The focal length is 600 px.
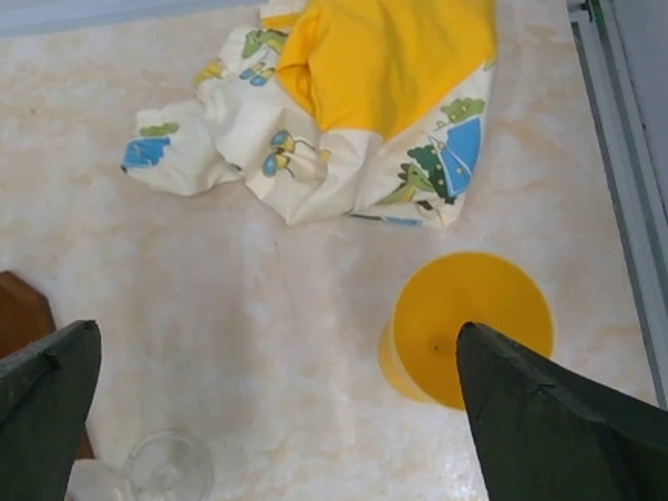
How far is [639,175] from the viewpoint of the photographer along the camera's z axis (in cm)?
51.2

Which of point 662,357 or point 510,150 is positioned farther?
point 510,150

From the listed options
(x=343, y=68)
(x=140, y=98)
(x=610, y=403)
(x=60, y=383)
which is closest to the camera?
(x=610, y=403)

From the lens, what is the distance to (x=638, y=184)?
0.511 m

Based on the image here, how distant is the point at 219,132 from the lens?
466 millimetres

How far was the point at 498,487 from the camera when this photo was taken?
124mm

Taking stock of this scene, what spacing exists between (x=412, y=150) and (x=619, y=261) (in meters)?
0.188

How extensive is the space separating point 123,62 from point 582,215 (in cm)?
42.6

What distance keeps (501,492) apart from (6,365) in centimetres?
9.8

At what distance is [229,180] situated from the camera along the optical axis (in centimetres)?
50.2

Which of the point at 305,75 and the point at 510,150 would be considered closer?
the point at 305,75

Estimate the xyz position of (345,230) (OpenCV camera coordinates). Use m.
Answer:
(0.009, -0.016, 0.500)

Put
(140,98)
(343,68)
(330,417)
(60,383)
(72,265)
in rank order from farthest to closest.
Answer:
(140,98)
(72,265)
(330,417)
(343,68)
(60,383)

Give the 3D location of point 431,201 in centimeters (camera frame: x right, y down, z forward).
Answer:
(7.7, -3.9, 48.8)

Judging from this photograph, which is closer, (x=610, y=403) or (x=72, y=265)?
(x=610, y=403)

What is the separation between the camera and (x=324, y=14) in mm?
427

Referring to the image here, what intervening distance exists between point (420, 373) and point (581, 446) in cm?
23.1

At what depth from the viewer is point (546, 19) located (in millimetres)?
542

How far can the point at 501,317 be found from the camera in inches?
13.23

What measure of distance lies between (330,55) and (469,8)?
136mm

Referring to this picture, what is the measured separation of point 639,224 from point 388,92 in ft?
0.770

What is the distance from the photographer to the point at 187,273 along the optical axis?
494mm

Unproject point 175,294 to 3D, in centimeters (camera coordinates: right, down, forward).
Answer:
(-13.2, 3.7, 49.0)
